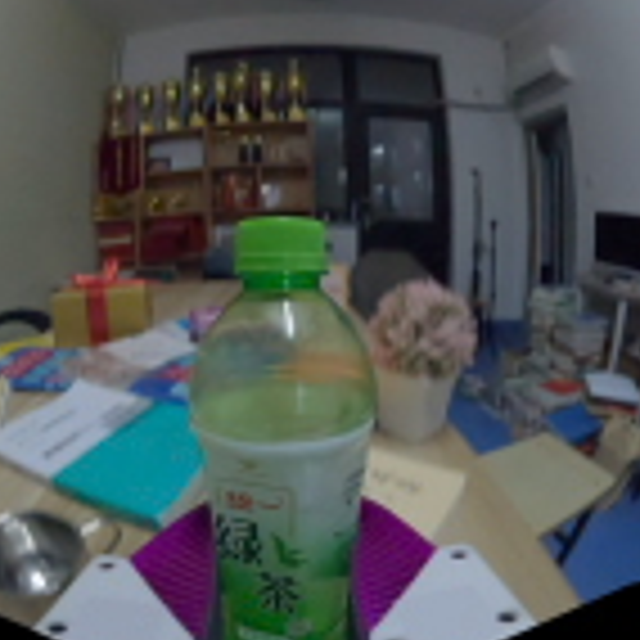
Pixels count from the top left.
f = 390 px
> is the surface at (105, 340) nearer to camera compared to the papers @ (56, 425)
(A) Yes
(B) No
B
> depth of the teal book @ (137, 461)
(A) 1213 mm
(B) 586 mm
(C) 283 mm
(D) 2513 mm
C
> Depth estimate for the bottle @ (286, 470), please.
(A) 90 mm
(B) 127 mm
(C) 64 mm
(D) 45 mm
A
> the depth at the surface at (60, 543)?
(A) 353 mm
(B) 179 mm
B
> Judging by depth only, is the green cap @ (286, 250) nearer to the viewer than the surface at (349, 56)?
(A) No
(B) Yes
B
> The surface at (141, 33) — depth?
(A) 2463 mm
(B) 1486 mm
A
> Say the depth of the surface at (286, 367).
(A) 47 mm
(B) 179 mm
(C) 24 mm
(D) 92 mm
D
